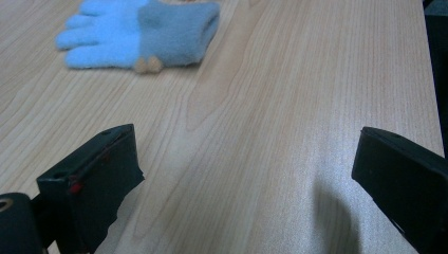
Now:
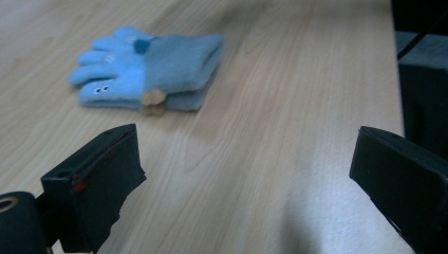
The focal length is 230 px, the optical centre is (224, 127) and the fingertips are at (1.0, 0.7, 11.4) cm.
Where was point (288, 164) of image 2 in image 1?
[304, 119]
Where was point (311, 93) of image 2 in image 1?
[325, 44]
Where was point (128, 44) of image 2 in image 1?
[119, 8]
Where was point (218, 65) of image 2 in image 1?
[219, 21]
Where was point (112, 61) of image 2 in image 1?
[102, 26]
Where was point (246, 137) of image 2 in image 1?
[254, 92]
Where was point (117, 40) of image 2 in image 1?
[107, 3]
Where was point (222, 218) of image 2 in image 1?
[231, 179]
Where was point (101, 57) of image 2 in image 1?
[90, 21]
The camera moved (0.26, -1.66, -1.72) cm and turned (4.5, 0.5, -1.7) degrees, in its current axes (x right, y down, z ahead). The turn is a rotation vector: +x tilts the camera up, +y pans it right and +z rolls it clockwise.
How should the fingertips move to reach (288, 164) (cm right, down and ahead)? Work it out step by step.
Same point in image 1: (304, 119)
Lens distortion: small
With the camera's turn undone = (304, 119) rotated by (-4.5, -0.5, 1.7) degrees = (302, 139)
Shift in y = 139 − 164 = -25 px
Pixels from centre = 139 − 127 = 12 px
Depth = (focal length × move down − pixels from centre × move ahead) / shift = (230 × (-1.66) − 12 × (-1.72)) / (-25) = (-381.8 − (-20.64)) / (-25) = -361.16 / (-25) = 14.4 cm
Right of the camera = (x − centre x) × depth / focal length = (288 − 224) × 14.4 / 230 = 4.0 cm
Down from the camera = (y − centre y) × depth / focal length = (164 − 127) × 14.4 / 230 = 2.3 cm
Offset = (right, down, depth) − fingertips = (4.0, 2.3, 14.4) − (1.0, 0.7, 11.4) = (3.0, 1.6, 3.0) cm
Between the fingers? no
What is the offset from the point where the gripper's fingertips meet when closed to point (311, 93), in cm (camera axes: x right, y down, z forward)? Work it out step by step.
Same point in image 1: (325, 44)
Lens distortion: small
With the camera's turn undone = (325, 44) rotated by (-4.5, -0.5, 1.7) degrees = (322, 67)
Shift in y = 67 − 93 = -26 px
Pixels from centre = 67 − 127 = -60 px
Depth = (focal length × move down − pixels from centre × move ahead) / shift = (230 × (-1.66) − (-60) × (-1.72)) / (-26) = (-381.8 − 103.2) / (-26) = -485 / (-26) = 18.7 cm
Right of the camera = (x − centre x) × depth / focal length = (311 − 224) × 18.7 / 230 = 7.1 cm
Down from the camera = (y − centre y) × depth / focal length = (93 − 127) × 18.7 / 230 = -2.8 cm
Offset = (right, down, depth) − fingertips = (7.1, -2.8, 18.7) − (1.0, 0.7, 11.4) = (6.1, -3.5, 7.3) cm
Between the fingers? no
